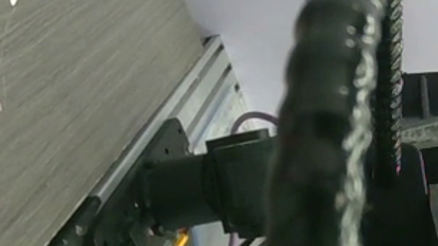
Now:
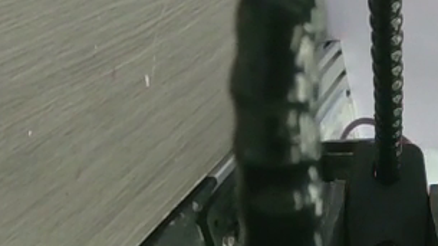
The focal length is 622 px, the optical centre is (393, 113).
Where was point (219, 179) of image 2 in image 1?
[102, 197]
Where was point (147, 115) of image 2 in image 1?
[4, 142]
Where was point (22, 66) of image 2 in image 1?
out of view
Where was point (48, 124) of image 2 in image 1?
out of view
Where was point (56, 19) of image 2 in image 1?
out of view
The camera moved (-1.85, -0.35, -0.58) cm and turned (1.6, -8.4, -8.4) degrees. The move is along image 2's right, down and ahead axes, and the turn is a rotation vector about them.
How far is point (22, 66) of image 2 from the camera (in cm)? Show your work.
Same point in image 1: out of view, so can't triangulate
Depth by eye ≈ 33.8 cm
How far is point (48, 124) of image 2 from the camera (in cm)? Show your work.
Same point in image 1: out of view, so can't triangulate
Depth by eye ≈ 35.3 cm
